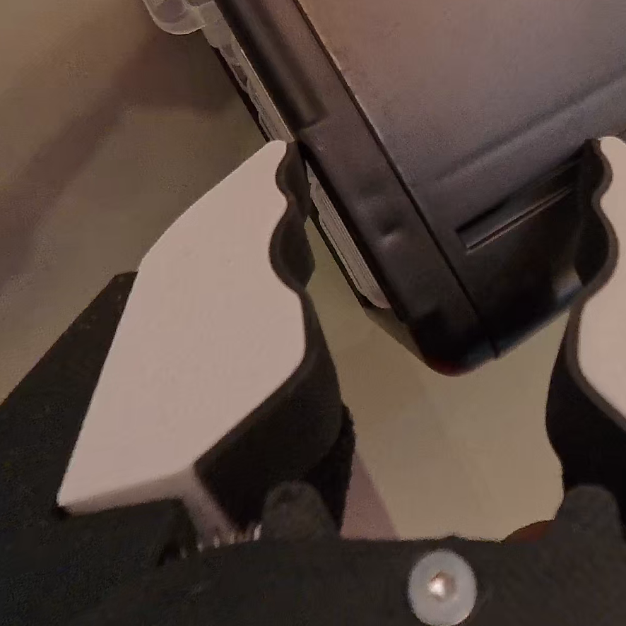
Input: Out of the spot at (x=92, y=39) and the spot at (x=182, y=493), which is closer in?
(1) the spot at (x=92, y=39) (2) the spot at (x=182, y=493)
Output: (2) the spot at (x=182, y=493)
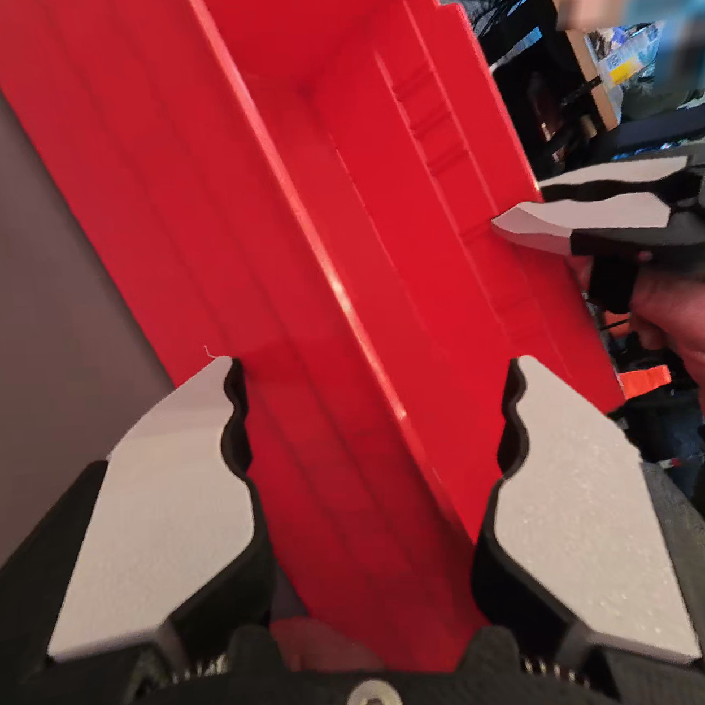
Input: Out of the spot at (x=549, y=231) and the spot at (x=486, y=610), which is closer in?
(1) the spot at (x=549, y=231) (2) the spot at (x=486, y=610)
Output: (2) the spot at (x=486, y=610)
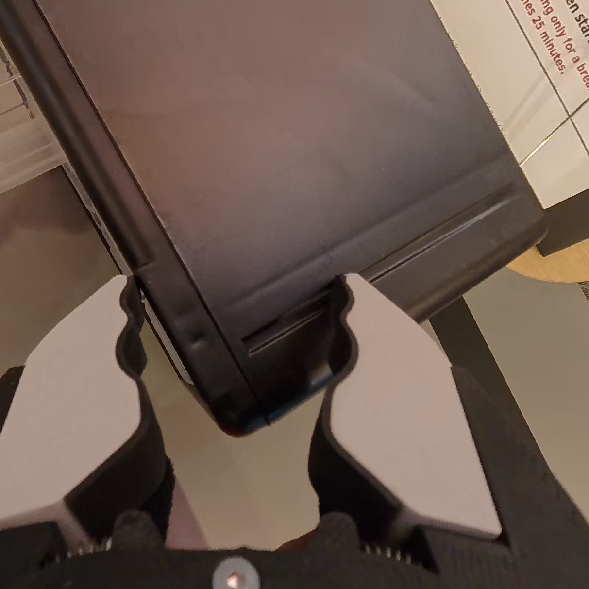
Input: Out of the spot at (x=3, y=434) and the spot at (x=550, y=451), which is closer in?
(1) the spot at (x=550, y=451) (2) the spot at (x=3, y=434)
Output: (2) the spot at (x=3, y=434)
